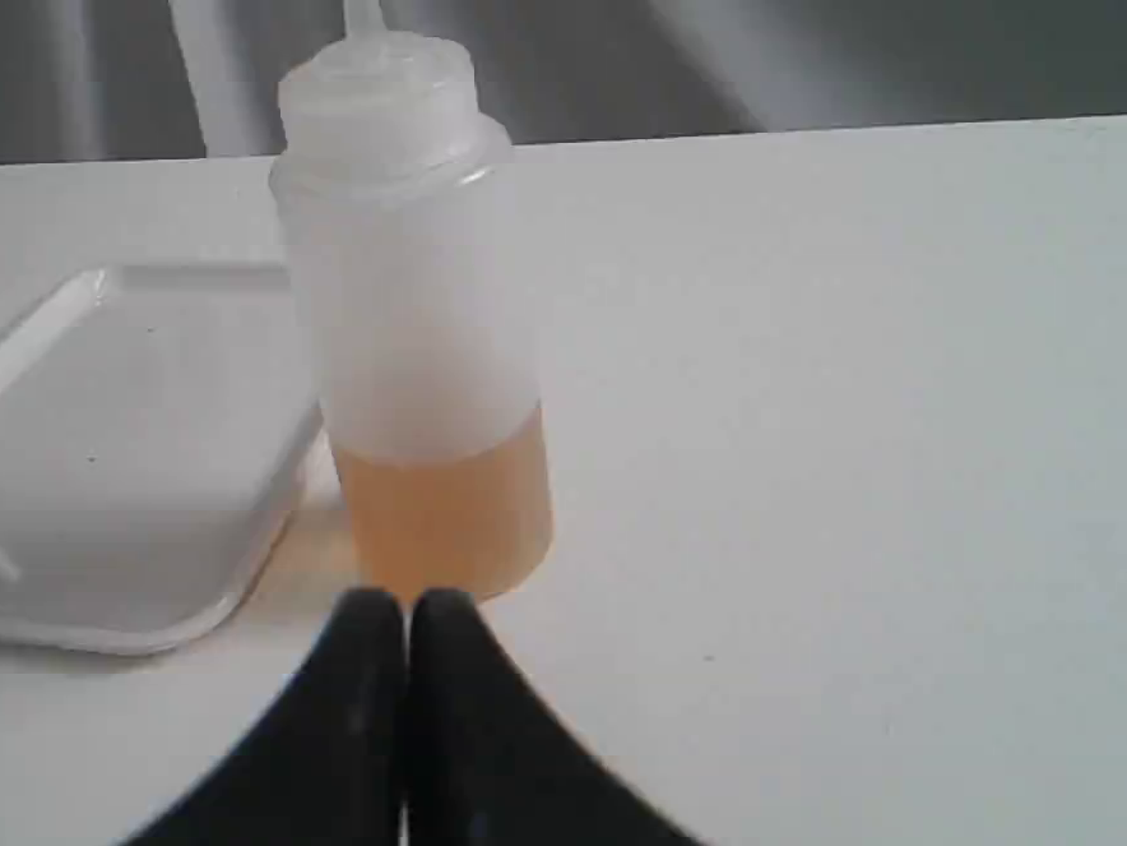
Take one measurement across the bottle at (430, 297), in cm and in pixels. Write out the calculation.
Real size ≈ 6.4 cm
Opposite edges: (301, 314), (523, 285)
Apparent size = sqrt((523 - 301)^2 + (314 - 285)^2) = 224 px
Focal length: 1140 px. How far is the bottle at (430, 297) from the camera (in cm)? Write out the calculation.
Depth = focal length * real size / apparent size = 1140 * 6.4 / 224 = 32.6 cm
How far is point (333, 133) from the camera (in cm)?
28.9
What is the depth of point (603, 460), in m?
0.43
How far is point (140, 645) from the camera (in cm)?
36.9
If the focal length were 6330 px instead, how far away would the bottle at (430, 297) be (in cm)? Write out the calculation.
Depth = focal length * real size / apparent size = 6330 * 6.4 / 224 = 180.9 cm
